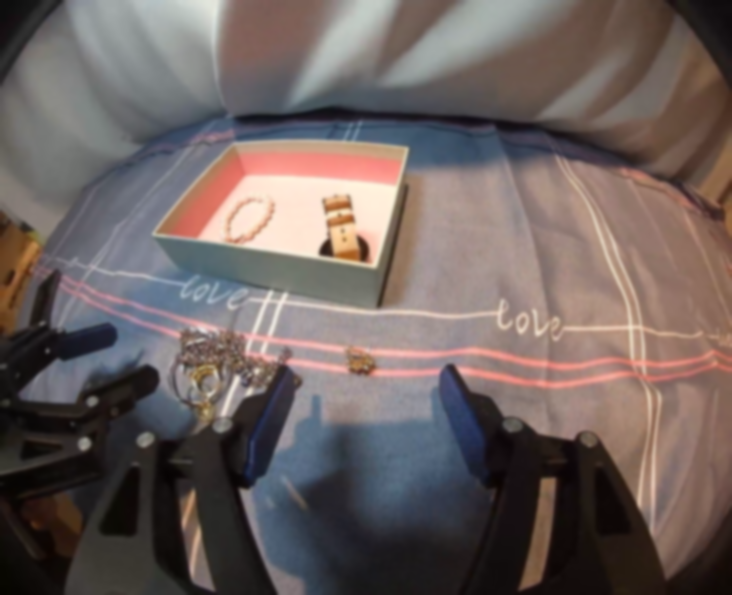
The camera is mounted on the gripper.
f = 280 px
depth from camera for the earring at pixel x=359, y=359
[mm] around 178 mm
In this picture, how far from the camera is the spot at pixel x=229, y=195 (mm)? around 285 mm
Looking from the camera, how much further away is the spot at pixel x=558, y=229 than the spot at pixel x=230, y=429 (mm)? around 154 mm
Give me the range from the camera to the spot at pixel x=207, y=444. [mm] around 63 mm
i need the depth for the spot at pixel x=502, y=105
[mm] around 286 mm
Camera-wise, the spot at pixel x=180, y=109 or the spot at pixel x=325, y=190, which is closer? the spot at pixel x=325, y=190
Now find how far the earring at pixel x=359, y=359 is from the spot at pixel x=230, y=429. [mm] around 114 mm
